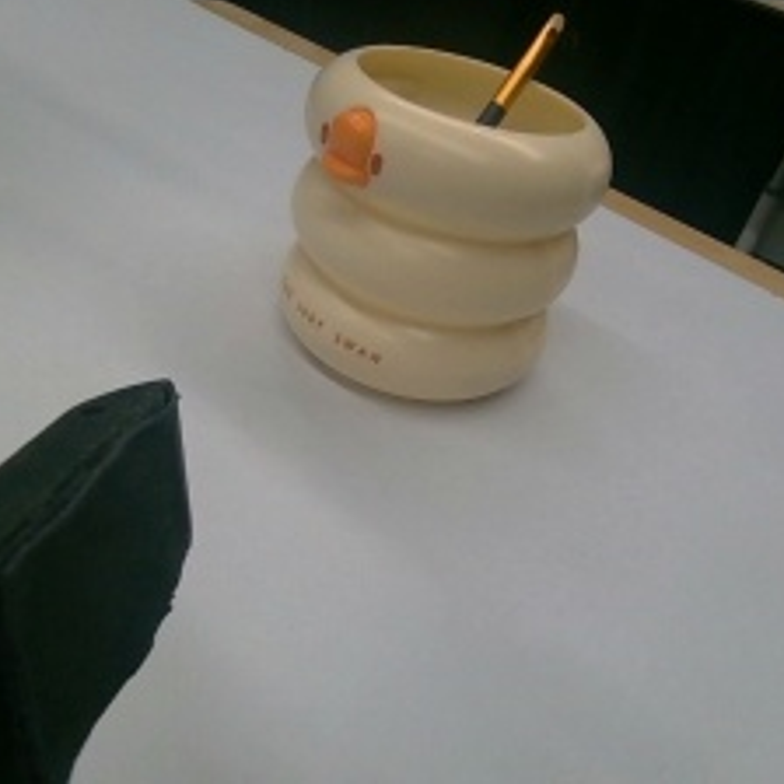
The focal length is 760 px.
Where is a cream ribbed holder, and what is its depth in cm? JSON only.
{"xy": [446, 201], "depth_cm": 22.1}
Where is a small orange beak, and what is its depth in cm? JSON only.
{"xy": [351, 162], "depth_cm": 22.0}
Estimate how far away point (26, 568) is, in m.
0.061
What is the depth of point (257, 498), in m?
0.216
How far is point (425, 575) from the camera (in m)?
0.210
